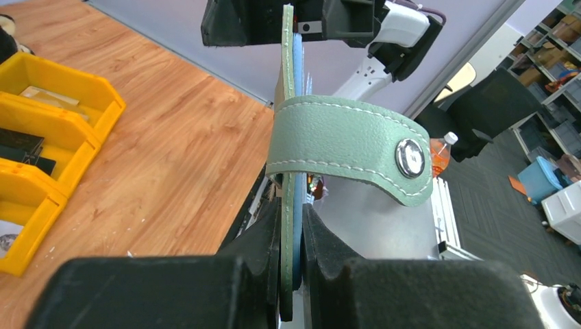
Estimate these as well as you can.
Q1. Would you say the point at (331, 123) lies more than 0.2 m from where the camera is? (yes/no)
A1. no

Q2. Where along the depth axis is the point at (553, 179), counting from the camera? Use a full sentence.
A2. Seen from the camera, the point at (553, 179) lies at a depth of 3.158 m.

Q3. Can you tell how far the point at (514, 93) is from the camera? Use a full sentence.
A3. The distance from the camera to the point at (514, 93) is 2.158 m.

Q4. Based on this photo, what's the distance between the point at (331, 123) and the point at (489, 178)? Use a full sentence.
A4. The actual distance between the point at (331, 123) and the point at (489, 178) is close to 3.689 m.

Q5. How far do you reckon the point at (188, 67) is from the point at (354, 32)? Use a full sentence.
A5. The real-world distance between the point at (188, 67) and the point at (354, 32) is approximately 0.720 m.

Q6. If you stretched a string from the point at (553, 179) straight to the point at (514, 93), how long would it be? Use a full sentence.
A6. The 3D distance between the point at (553, 179) and the point at (514, 93) comes to 1.680 m.

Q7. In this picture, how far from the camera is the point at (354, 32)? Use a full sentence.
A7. The point at (354, 32) lies at roughly 0.217 m from the camera.

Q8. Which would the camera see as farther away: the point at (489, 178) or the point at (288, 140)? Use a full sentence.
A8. Between the point at (489, 178) and the point at (288, 140), the more distant from the lens is the point at (489, 178).

